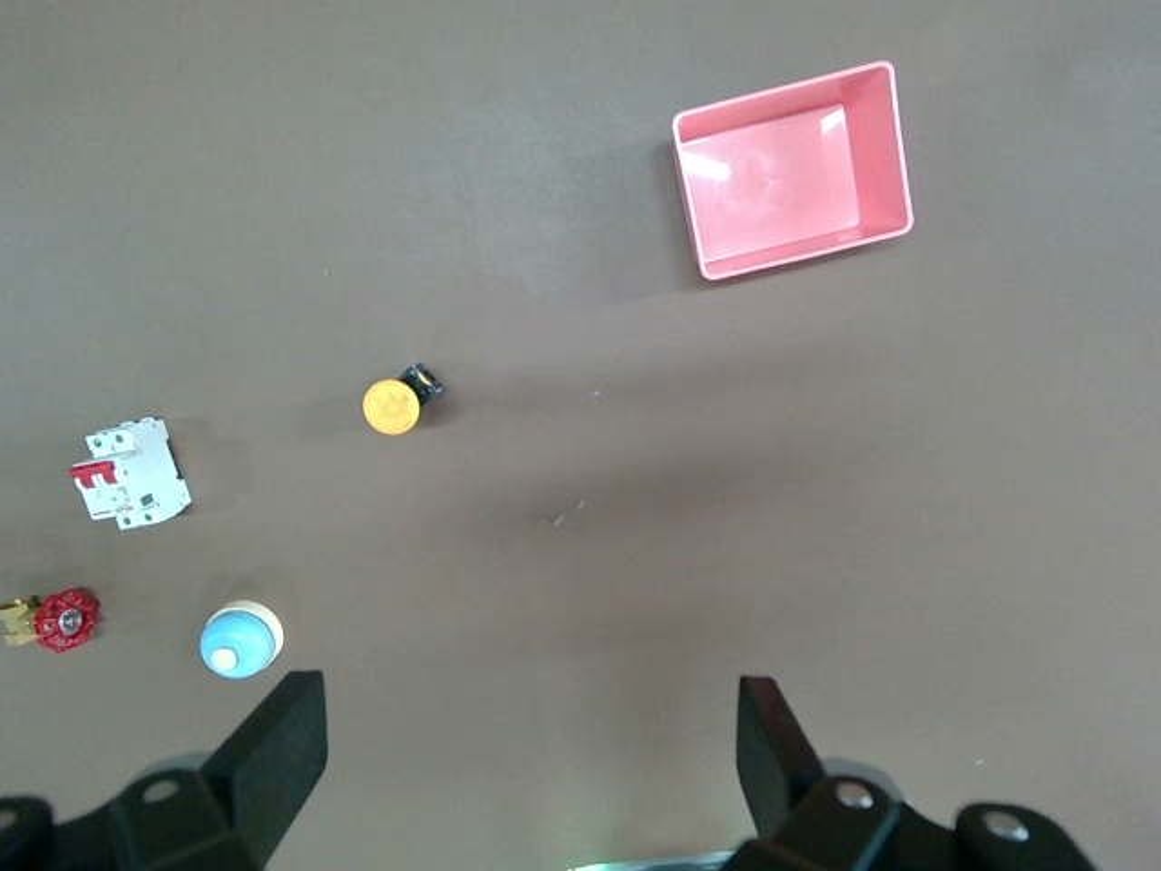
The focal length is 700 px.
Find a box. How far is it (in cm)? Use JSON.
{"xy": [791, 167], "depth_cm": 52.4}
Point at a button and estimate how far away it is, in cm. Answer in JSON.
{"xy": [392, 401], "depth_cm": 48.7}
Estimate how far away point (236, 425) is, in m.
0.57
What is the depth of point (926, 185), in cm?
52.7
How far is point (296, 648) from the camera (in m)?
0.62
